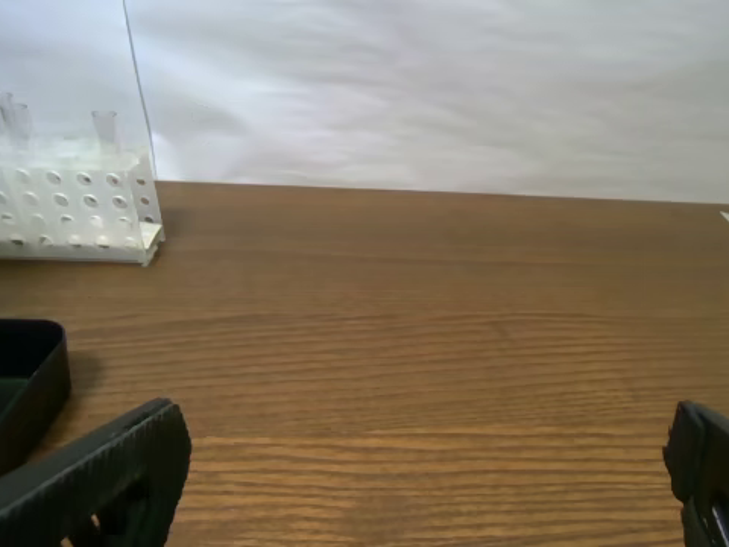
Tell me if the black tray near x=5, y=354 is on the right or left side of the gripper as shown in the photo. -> left
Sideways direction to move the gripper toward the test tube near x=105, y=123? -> left
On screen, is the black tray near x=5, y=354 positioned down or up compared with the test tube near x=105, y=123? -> down
